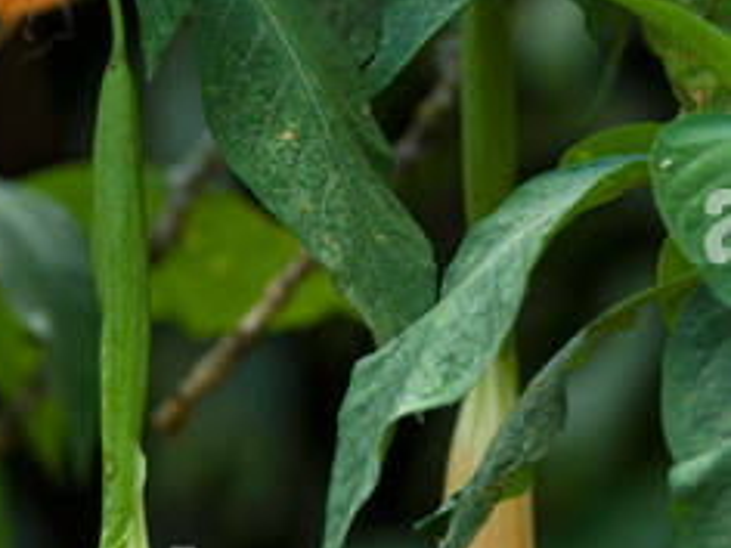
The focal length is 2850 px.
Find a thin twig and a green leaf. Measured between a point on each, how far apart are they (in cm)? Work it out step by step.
Thin twig: pixel (230, 348), depth ≈ 117.6 cm
Green leaf: pixel (456, 329), depth ≈ 76.2 cm
Offset across the image ≈ 7.8 cm
Depth offset = 117.6 − 76.2 = 41.4 cm
Straight-line distance = √(offset across the image² + depth offset²) = √(7.8² + 41.4²) = 42.1 cm
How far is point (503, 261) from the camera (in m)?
0.761
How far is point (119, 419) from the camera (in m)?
0.833
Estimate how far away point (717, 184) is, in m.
0.746
